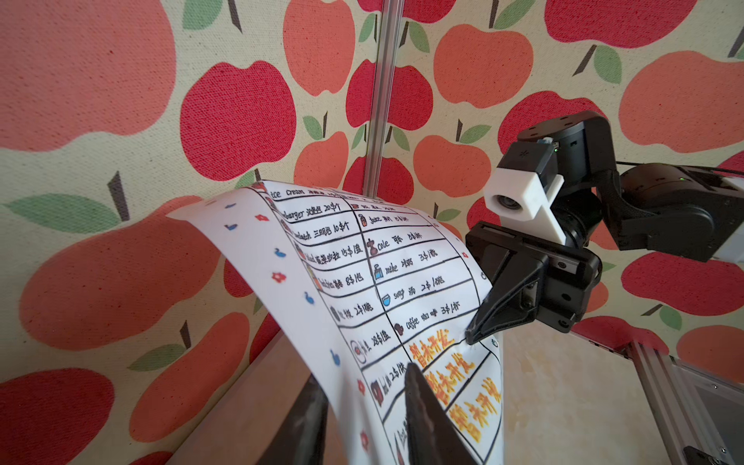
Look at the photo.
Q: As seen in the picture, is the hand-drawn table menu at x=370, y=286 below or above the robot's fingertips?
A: above
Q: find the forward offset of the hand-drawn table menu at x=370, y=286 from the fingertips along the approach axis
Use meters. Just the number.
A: 0.057
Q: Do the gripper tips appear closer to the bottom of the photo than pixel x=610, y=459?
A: no
